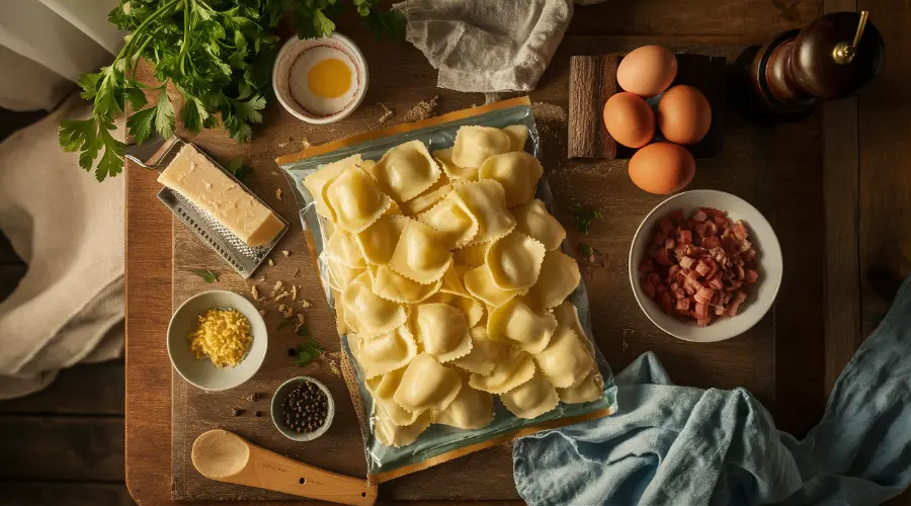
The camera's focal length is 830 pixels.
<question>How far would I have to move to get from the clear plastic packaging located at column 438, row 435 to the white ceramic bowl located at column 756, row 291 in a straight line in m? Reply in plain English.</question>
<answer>Roughly 0.299 m in a straight line.</answer>
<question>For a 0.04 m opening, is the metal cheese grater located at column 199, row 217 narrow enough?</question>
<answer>No.</answer>
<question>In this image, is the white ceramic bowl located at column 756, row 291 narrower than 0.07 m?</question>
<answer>No.</answer>
